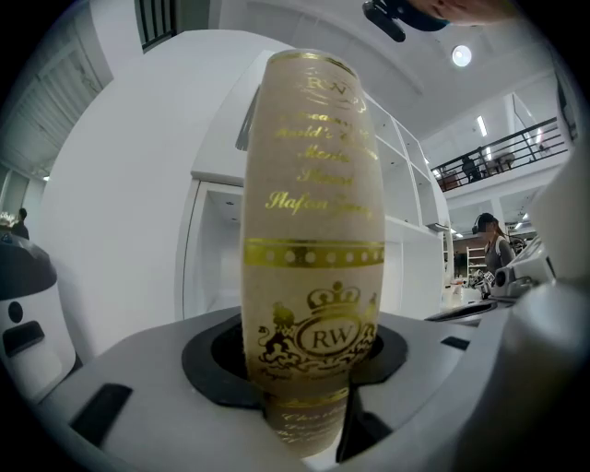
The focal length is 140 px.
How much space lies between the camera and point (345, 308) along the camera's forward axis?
53 mm

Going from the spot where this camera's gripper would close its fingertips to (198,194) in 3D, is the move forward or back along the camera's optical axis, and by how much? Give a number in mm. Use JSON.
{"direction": "forward", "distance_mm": 80}

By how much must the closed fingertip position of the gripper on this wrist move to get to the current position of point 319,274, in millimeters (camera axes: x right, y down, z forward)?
(1, -38, -57)

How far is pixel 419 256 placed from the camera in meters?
0.636

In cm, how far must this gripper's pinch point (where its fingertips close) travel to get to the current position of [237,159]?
23.2

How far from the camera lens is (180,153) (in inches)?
15.50

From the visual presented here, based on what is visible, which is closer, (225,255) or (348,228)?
(348,228)

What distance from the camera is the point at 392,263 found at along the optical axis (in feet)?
2.259

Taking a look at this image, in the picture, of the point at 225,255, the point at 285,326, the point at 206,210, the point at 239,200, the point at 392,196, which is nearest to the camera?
the point at 285,326

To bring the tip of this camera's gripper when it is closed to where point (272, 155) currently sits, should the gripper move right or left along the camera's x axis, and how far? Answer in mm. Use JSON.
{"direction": "left", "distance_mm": 18}

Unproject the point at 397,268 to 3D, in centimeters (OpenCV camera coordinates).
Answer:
(60.1, 19.6, 70.5)

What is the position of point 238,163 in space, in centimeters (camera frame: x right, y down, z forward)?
(-9.6, -12.0, 20.6)

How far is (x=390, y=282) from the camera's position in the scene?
0.664m

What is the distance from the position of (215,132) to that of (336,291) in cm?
30.0

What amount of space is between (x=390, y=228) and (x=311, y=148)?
0.484 m

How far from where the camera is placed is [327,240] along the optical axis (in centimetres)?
5.4

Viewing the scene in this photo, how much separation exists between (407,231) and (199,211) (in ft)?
2.088

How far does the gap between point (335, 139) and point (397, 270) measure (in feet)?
2.967

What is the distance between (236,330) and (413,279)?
37.12 inches

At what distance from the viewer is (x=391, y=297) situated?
657 mm

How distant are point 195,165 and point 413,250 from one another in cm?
100.5

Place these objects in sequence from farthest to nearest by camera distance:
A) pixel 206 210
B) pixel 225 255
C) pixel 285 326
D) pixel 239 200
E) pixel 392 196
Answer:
pixel 392 196 → pixel 225 255 → pixel 239 200 → pixel 206 210 → pixel 285 326

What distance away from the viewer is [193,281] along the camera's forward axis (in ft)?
0.570

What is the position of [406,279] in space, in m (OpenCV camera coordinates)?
(0.660, 0.266, 0.687)

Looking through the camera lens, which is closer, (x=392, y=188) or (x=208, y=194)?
(x=208, y=194)

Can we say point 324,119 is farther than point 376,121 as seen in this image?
No

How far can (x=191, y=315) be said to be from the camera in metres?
0.163
